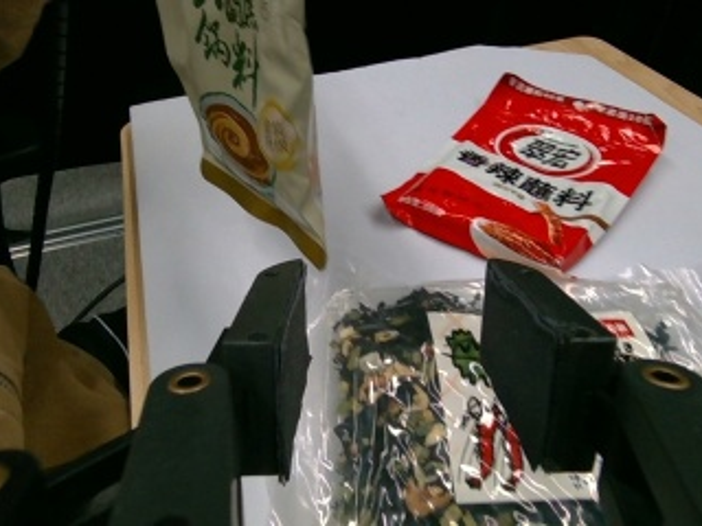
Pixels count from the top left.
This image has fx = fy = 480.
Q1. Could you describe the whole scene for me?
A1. Several food packages are on or above a white tabletop with a wooden edge, seen from behind a black two-fingered gripper. A clear bag of dried ingredients lies nearest the gripper, with a red packet behind it and a cream one upright on the left. The background is dark, with a bit of grey floor and some brown fabric visible at the left.

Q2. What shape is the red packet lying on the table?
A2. It is a flat, roughly rectangular pouch.

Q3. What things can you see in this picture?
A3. I can see a red packet, a cream packet, a clear plastic bag of dried bits, a white-topped table and black gripper fingers.

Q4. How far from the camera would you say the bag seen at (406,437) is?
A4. ~0.223 meters

